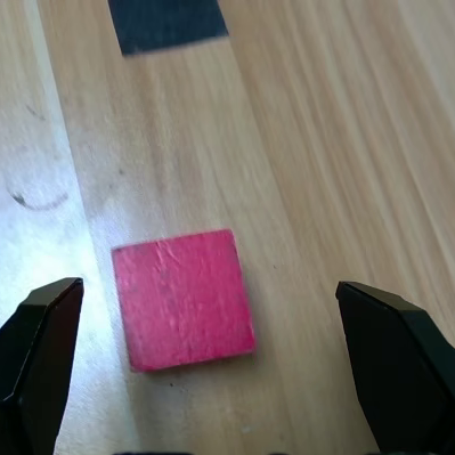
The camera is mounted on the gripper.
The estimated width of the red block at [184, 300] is 3.9 centimeters.
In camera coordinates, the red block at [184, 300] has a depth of 14.1 centimeters.
